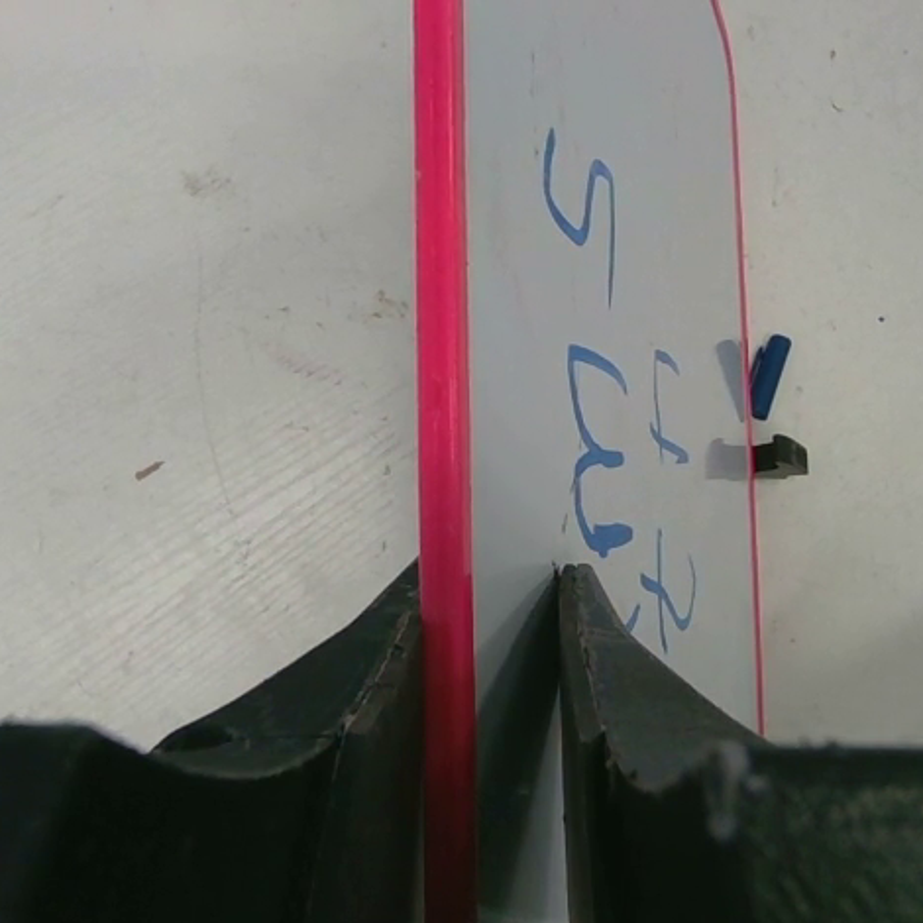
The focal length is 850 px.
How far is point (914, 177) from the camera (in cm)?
44.5
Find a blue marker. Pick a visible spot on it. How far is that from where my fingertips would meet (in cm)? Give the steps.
Where the fingertips would meet: pixel (502, 579), depth ~ 14.9 cm
Blue marker: pixel (770, 358), depth ~ 41.4 cm
Forward = object depth - fingertip depth = 41.4 - 14.9 = 26.5 cm
Right of the fingertips ~ 12.2 cm
Down from the fingertips ~ -7.7 cm
Total distance = sqrt(forward**2 + right**2 + down**2) = sqrt(26.5**2 + 12.2**2 + (-7.7)**2) = 30.2 cm
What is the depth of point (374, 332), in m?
0.384
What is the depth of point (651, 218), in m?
0.239
